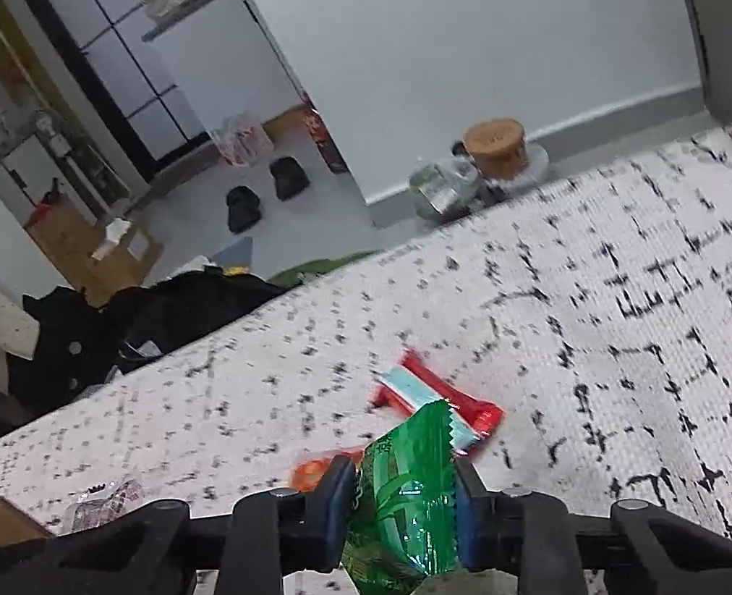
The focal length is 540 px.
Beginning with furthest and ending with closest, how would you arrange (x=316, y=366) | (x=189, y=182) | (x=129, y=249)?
(x=189, y=182)
(x=129, y=249)
(x=316, y=366)

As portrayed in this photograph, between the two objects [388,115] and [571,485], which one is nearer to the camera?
[571,485]

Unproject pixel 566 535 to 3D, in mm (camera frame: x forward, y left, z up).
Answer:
(74, -31, -37)

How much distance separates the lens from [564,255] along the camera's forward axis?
26.0 cm

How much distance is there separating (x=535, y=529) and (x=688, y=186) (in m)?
0.235

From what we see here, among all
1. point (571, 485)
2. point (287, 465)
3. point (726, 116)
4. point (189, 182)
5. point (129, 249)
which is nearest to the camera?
point (571, 485)

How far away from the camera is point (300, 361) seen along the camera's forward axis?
312 mm

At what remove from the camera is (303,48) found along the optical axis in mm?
1101

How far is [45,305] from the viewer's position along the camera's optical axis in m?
1.325

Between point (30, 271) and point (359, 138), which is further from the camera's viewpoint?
point (30, 271)

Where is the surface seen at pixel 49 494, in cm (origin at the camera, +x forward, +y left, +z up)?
(36.4, 26.1, -15.3)

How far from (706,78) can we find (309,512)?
55.25 inches

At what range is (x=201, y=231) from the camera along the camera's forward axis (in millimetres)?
1972

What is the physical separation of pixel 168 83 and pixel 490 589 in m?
3.136

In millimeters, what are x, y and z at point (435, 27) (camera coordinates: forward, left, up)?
(1070, -143, 593)

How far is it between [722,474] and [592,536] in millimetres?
110

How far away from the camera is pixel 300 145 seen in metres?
2.119

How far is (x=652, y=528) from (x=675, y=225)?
0.201m

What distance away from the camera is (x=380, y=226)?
136.1cm

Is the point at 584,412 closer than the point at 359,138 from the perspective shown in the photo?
Yes

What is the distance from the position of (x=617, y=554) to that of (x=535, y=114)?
1264 millimetres

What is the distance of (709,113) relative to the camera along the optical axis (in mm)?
1102

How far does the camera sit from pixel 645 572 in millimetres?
61
